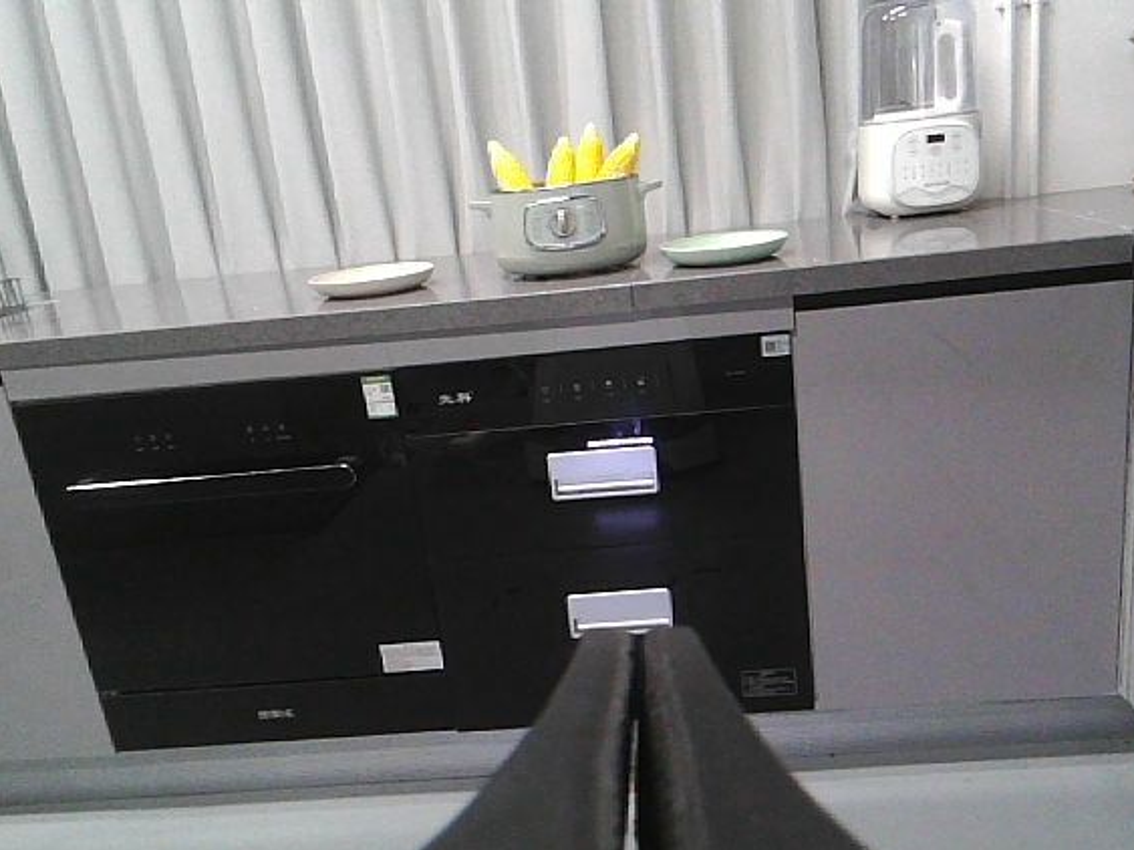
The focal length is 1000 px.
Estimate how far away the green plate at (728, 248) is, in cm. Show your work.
True size ≈ 18.4 cm
Edges: (661, 248), (782, 248)
Apparent size = 782 - 661 = 121 px
Depth = focal length * true size / apparent size = 1000 * 18.4 / 121 = 152.1 cm
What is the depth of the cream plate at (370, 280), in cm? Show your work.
True size ≈ 18.2 cm
Edges: (311, 287), (431, 274)
Apparent size = sqrt((431 - 311)^2 + (287 - 274)^2) = 121 px
Depth = focal length * true size / apparent size = 1000 * 18.2 / 121 = 150.4 cm
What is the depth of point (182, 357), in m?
1.481
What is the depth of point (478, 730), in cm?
167.3
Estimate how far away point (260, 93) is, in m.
1.980
